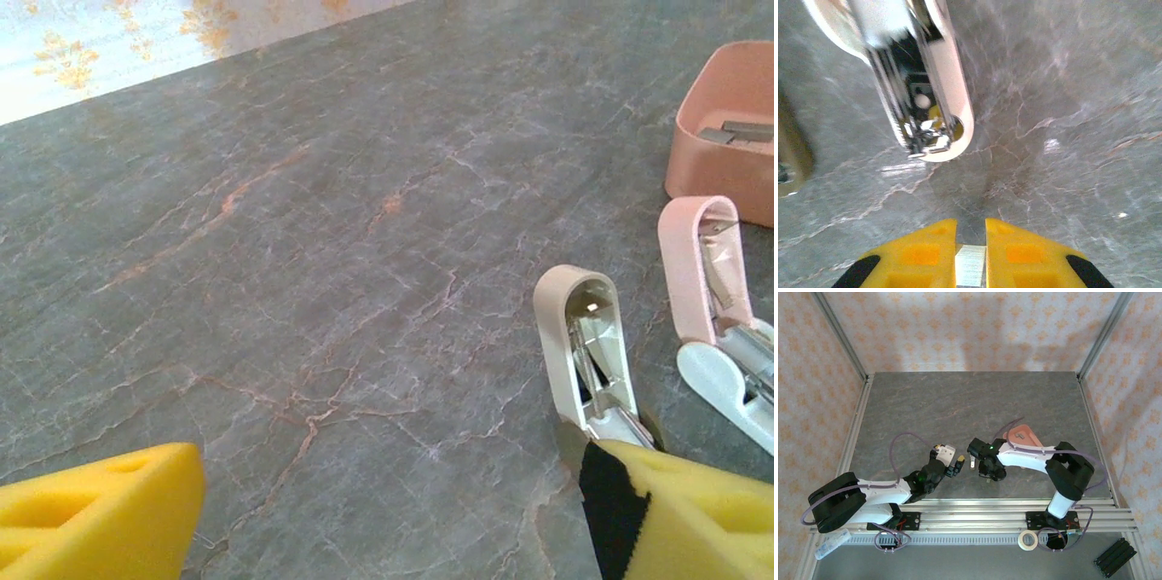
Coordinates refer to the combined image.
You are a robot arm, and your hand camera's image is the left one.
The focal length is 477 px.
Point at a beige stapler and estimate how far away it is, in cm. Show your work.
Location: (585, 345)
Endpoints: (547, 371), (625, 352)
Apparent size = sqrt((625 - 547)**2 + (371 - 352)**2) = 80 px
Actual size ~ 2.6 cm
Distance = focal length * actual size / apparent size = 477 * 2.6 / 80 = 15.5 cm
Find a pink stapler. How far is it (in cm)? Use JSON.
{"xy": [696, 260], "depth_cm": 16.4}
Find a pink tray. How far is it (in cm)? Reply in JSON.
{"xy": [714, 151], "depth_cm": 23.2}
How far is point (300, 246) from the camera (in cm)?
28.4
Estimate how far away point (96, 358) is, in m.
0.244
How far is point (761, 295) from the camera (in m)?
0.220
